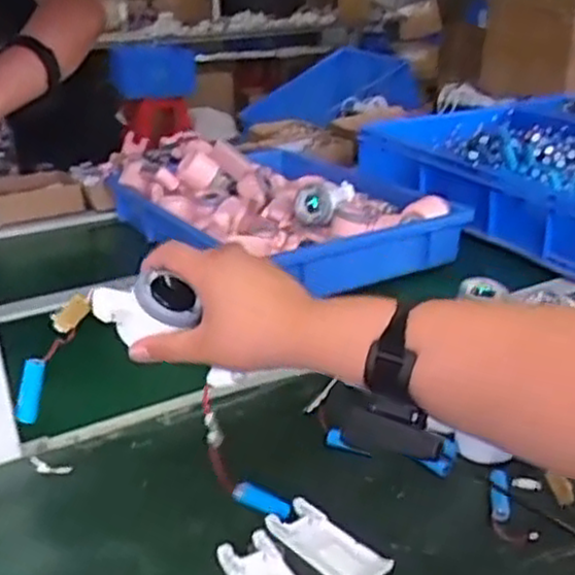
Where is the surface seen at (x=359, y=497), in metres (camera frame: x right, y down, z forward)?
(0.061, 0.177, 0.628)

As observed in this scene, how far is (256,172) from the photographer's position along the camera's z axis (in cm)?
126.5

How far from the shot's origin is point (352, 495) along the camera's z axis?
0.631 meters

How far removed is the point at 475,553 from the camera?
0.563 metres

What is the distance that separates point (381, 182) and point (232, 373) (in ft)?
2.352

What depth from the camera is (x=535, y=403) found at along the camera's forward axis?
0.422 meters

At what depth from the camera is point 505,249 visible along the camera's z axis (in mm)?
1094

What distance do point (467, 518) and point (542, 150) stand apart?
2.340 feet

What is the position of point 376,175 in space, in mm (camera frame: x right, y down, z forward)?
(148, -185, 1240)

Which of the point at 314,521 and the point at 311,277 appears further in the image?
the point at 311,277

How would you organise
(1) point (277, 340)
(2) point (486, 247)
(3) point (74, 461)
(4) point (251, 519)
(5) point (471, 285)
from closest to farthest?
(1) point (277, 340) < (4) point (251, 519) < (3) point (74, 461) < (5) point (471, 285) < (2) point (486, 247)

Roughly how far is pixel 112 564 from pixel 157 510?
2.53 inches

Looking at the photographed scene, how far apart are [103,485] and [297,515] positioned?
6.81 inches

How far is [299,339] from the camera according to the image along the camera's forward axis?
0.538 metres

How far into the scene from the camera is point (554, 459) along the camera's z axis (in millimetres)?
444

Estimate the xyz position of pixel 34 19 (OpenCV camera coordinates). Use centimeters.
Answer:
(-39.7, -42.2, 121.4)

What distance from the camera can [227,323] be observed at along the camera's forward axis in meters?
0.558

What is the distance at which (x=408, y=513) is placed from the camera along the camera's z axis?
23.81 inches

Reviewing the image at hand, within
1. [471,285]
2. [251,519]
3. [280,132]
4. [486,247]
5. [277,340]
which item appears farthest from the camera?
[280,132]

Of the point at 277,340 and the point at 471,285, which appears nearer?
the point at 277,340

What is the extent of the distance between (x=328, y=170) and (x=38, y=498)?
33.24 inches

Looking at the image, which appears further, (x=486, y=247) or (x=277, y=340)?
(x=486, y=247)

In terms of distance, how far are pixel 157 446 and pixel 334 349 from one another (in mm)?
239
